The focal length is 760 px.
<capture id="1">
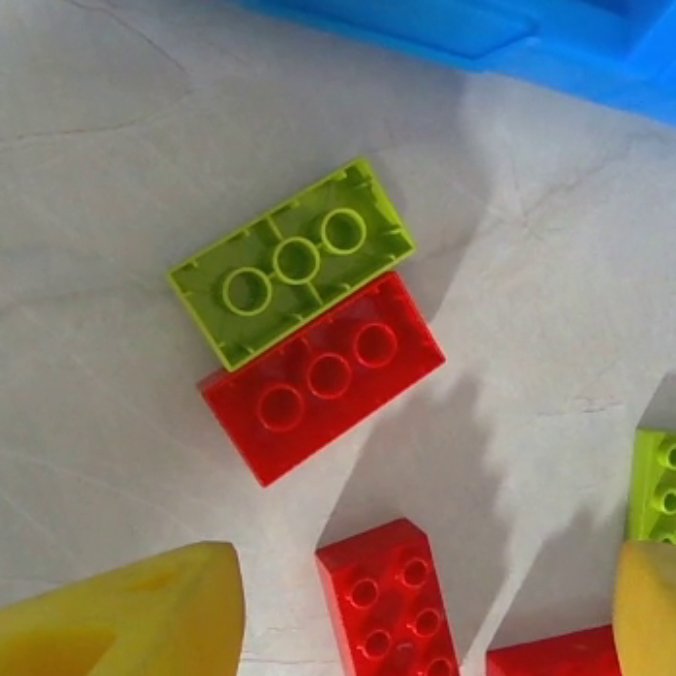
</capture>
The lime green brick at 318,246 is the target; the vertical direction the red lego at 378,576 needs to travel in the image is up.
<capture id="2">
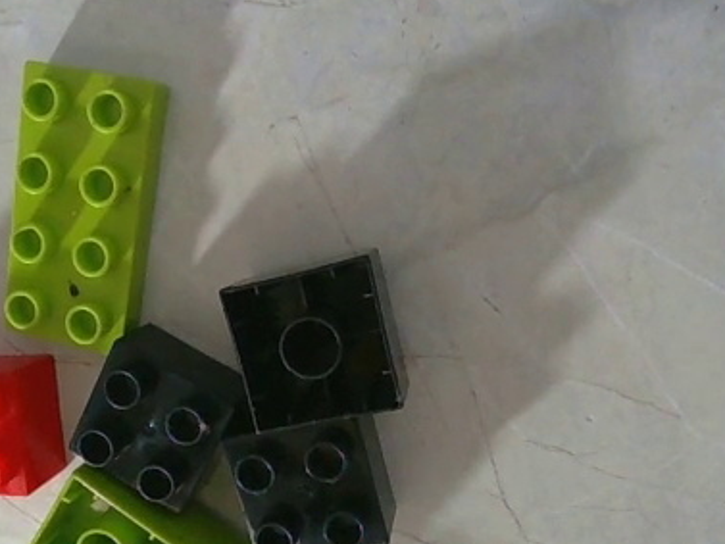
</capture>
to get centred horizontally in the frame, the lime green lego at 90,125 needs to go right.
